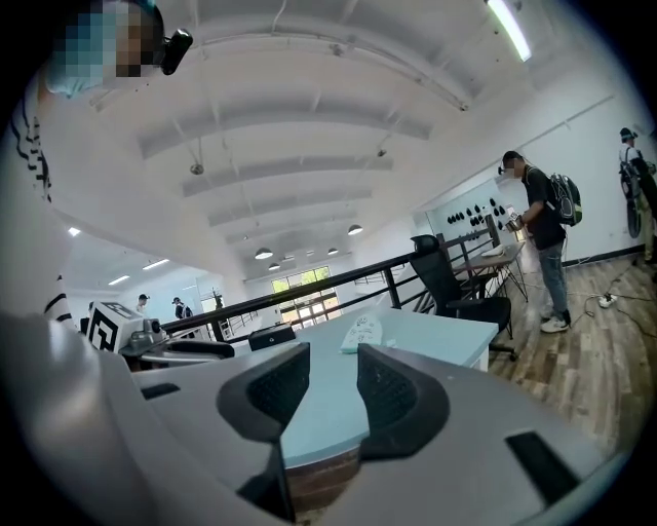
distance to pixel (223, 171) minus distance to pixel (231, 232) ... -7.0 ft.
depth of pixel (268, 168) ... 10.8 ft.
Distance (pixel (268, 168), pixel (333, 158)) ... 5.5 ft.
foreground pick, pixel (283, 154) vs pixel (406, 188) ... Pixel (283, 154).
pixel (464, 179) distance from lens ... 8.6 ft.
